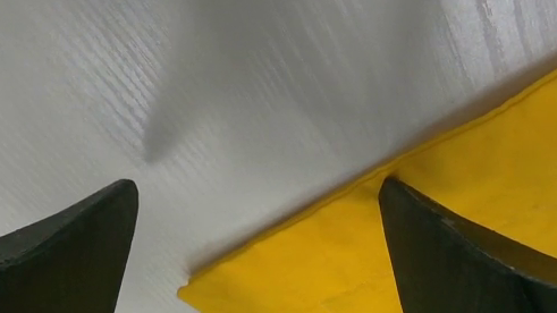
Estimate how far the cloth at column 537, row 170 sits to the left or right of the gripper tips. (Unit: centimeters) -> right by 8.9 centimetres
